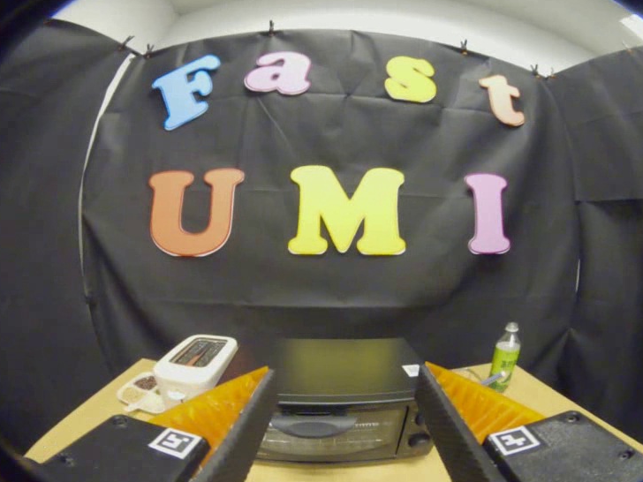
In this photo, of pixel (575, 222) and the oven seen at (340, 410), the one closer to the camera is the oven seen at (340, 410).
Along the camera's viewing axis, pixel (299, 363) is 41 cm out.
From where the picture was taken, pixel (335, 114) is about 90 cm away.
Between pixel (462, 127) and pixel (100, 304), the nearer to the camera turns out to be pixel (100, 304).
